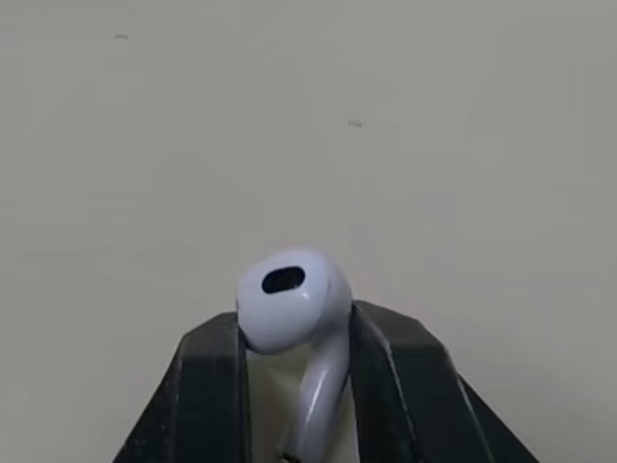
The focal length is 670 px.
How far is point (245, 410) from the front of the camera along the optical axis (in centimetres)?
7.1

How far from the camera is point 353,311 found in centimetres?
9.6

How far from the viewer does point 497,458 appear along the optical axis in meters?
0.07

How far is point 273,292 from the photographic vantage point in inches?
3.82

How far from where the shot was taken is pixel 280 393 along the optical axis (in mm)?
100

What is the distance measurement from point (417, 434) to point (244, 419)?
18 mm

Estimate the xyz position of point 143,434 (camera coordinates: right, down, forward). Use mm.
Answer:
(-18, 22, 70)

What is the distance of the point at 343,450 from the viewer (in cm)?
9.6

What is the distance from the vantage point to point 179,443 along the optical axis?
66 millimetres

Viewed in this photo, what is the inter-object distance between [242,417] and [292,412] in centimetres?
3.0

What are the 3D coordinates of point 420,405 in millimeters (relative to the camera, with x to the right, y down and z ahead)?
(12, 18, 71)

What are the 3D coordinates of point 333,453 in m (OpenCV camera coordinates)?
(0.003, 0.032, 0.095)

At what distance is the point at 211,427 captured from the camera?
6.7 cm

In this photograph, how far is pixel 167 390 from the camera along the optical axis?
75 millimetres
